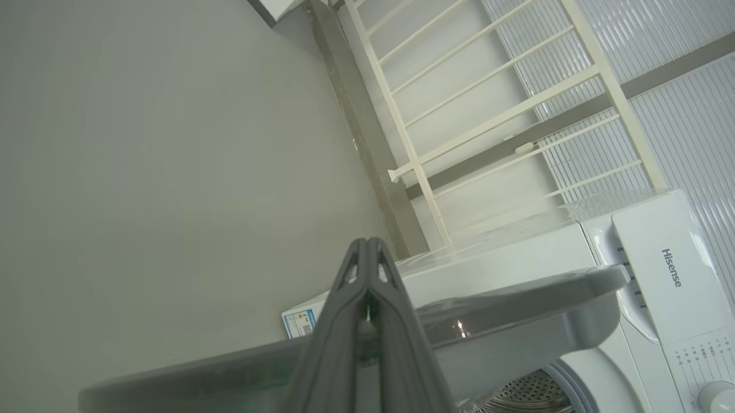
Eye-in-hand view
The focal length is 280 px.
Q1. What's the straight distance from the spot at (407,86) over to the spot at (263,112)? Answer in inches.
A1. Roughly 26.8 inches

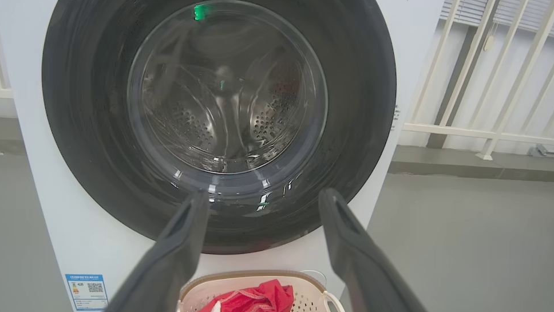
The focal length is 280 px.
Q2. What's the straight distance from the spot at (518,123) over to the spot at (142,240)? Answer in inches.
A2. Roughly 81.0 inches

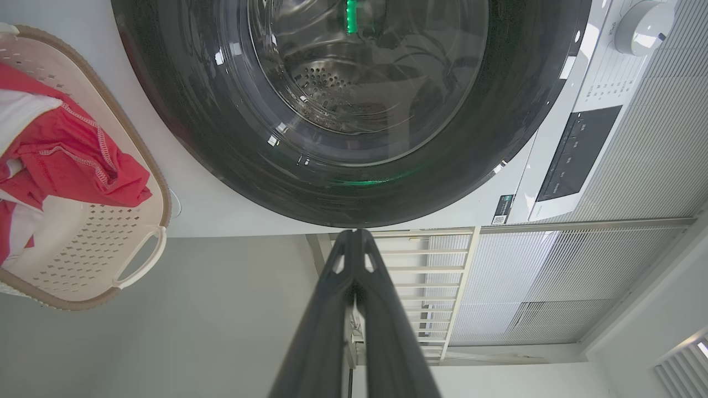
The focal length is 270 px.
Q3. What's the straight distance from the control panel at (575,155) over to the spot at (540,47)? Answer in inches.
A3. Roughly 6.7 inches

